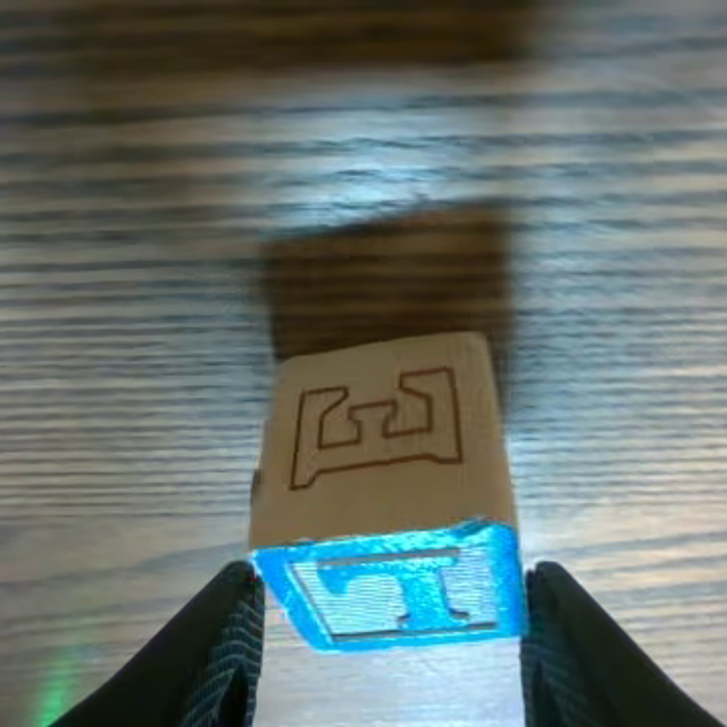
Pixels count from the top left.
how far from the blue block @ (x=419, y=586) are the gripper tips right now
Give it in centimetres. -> 1.8 centimetres
